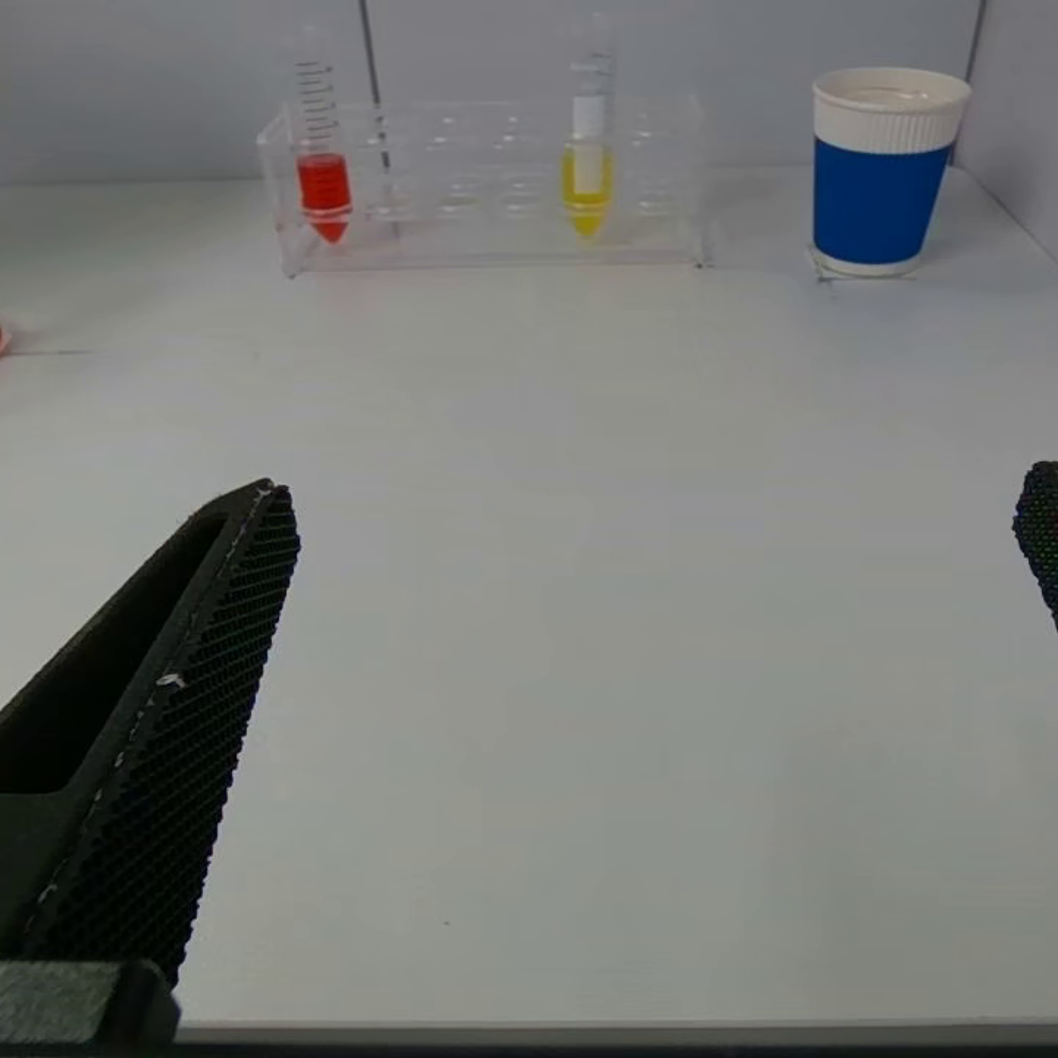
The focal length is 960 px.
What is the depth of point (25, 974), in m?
0.06
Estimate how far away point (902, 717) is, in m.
0.28
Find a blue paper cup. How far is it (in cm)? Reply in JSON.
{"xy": [886, 112], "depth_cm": 45.4}
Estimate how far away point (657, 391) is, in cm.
42.6
